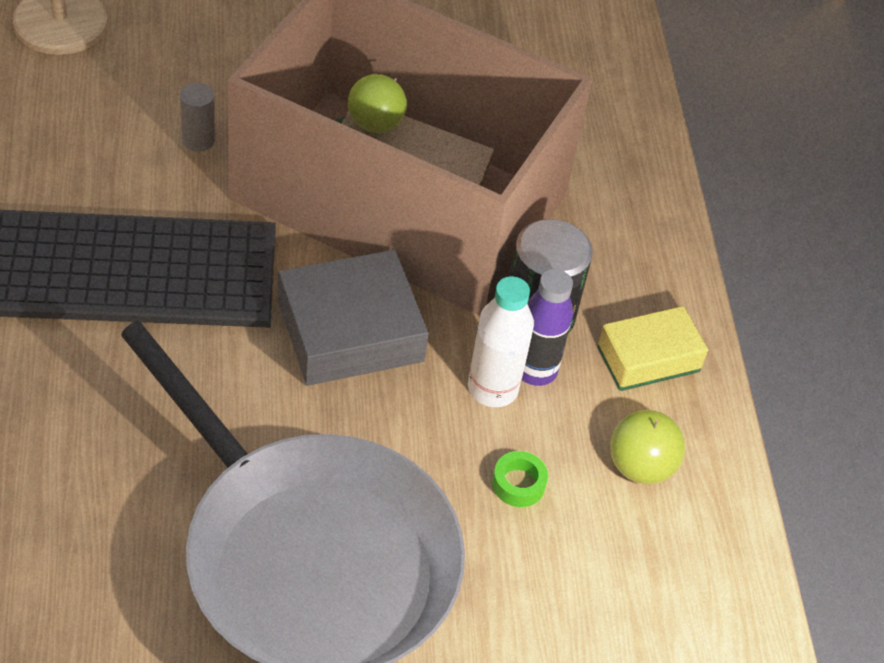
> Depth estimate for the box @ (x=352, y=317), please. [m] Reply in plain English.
Roughly 1.54 m.
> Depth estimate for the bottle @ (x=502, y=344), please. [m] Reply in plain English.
Roughly 1.47 m.
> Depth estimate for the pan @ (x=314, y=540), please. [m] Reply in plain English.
Roughly 1.43 m.
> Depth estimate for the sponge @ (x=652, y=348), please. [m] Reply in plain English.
Roughly 1.56 m.
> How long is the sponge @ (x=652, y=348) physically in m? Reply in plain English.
0.10 m.
